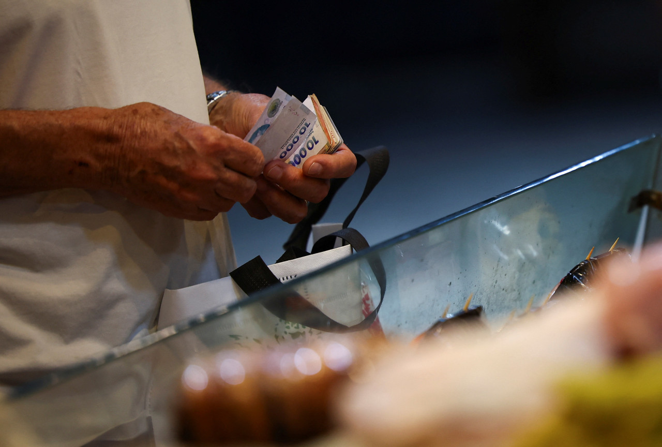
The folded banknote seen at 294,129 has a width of 0.073m.
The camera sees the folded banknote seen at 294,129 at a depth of 0.488m.
